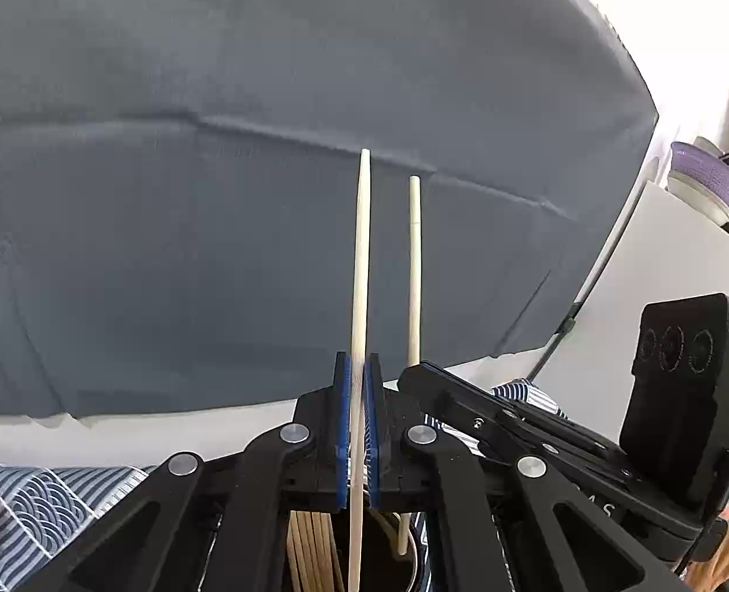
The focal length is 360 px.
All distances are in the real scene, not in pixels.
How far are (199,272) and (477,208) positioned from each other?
290mm

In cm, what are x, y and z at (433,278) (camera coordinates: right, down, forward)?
(8.1, -2.0, 41.1)

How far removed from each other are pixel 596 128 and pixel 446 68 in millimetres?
318

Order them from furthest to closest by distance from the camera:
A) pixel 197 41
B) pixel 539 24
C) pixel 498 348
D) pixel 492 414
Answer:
pixel 498 348 > pixel 539 24 > pixel 197 41 > pixel 492 414

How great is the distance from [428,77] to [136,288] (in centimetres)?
29.0

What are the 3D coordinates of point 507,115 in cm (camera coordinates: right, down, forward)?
(14.7, -18.1, 31.0)

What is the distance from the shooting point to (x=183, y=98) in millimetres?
178

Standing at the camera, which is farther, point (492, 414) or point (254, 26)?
point (254, 26)

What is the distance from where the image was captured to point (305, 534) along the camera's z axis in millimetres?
186

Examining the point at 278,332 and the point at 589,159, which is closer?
the point at 278,332

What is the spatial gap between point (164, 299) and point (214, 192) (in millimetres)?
101

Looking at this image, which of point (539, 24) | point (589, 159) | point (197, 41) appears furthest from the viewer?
point (589, 159)

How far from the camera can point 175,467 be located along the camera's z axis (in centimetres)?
6.4

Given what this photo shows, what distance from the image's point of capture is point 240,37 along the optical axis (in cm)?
17.1

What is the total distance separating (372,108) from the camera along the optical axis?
24.5cm

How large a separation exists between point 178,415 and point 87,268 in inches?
8.37

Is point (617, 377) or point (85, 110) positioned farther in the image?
point (617, 377)

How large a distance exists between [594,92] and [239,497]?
550 millimetres

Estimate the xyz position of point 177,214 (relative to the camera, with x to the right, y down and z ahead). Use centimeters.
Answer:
(-13.3, -5.7, 22.4)

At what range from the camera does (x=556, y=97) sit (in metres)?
0.326

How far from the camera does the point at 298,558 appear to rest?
0.186 metres

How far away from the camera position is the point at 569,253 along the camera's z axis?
572 millimetres

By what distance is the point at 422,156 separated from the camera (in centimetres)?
29.5
